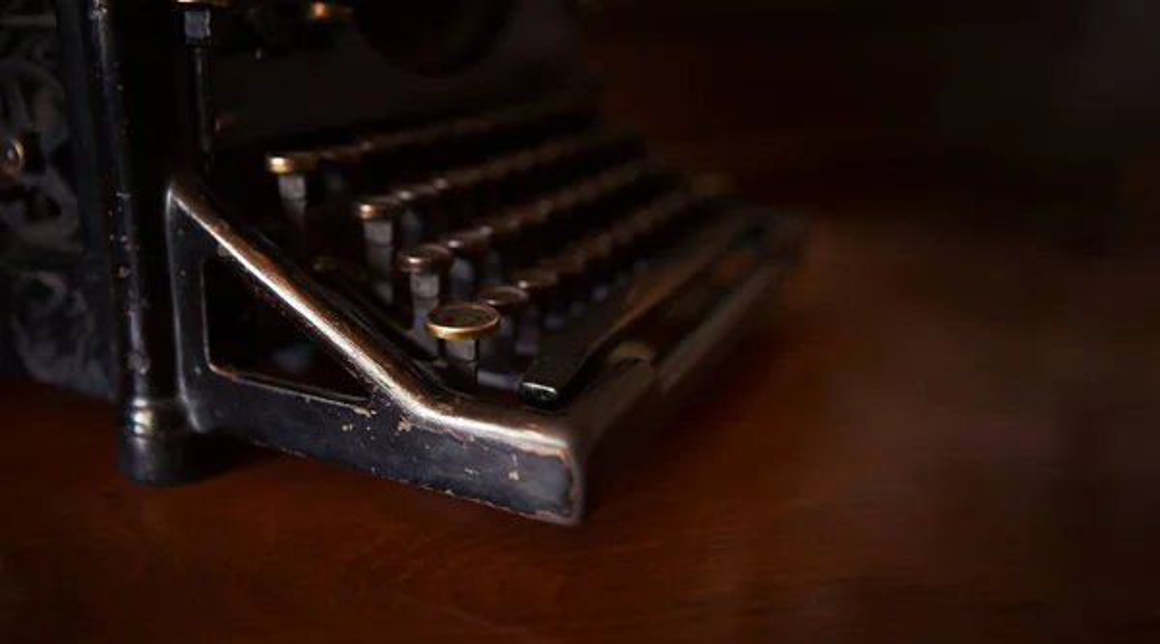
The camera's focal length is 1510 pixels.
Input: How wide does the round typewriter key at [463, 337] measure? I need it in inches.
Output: 0.5
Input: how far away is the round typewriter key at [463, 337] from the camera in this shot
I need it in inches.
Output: 11.3
